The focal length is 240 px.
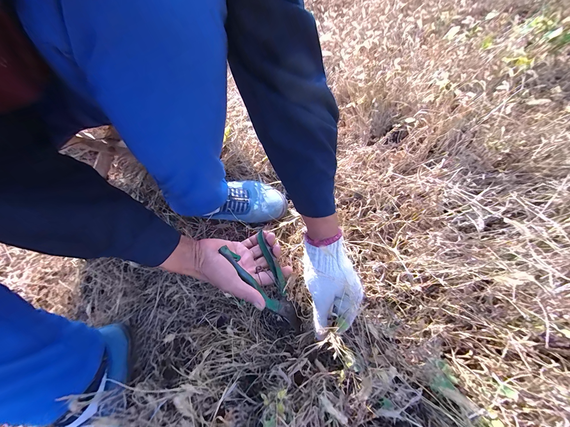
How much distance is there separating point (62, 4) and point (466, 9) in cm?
129.5

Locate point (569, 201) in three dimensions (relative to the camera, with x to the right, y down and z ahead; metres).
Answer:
(0.464, -0.019, 0.393)

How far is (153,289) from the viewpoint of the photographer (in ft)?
1.454

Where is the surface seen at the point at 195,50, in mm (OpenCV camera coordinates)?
(-75, -137, 203)

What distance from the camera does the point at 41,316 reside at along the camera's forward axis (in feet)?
0.942

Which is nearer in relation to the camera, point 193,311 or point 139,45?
point 139,45

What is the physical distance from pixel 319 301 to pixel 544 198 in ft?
1.432

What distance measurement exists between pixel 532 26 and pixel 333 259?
0.821 metres

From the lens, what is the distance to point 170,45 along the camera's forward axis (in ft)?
0.640

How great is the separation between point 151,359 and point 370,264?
40.3 cm

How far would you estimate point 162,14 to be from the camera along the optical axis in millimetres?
178

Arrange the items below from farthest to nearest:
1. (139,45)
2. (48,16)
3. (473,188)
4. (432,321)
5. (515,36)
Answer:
(515,36) → (473,188) → (432,321) → (139,45) → (48,16)

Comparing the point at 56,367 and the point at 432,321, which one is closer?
the point at 56,367

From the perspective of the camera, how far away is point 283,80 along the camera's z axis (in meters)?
0.249

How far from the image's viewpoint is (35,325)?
0.272 m

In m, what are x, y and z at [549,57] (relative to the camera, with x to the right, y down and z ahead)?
(0.646, -0.381, 0.589)

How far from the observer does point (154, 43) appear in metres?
0.190

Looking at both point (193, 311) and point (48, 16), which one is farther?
point (193, 311)

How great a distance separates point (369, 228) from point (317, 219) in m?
0.196

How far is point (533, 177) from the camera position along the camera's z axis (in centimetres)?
45.8

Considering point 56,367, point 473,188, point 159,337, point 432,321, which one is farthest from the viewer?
point 473,188

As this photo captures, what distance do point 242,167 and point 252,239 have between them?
201 millimetres

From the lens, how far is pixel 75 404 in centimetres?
26.6
